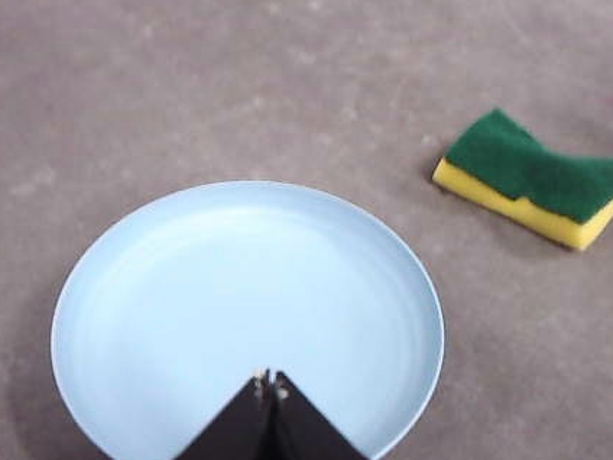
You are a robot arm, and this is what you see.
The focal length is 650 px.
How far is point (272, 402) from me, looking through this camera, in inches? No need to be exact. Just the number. 4
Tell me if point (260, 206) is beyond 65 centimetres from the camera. no
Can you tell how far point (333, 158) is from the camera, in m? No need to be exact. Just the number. 0.47
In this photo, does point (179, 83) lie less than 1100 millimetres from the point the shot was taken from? yes
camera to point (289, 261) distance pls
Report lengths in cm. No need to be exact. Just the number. 39
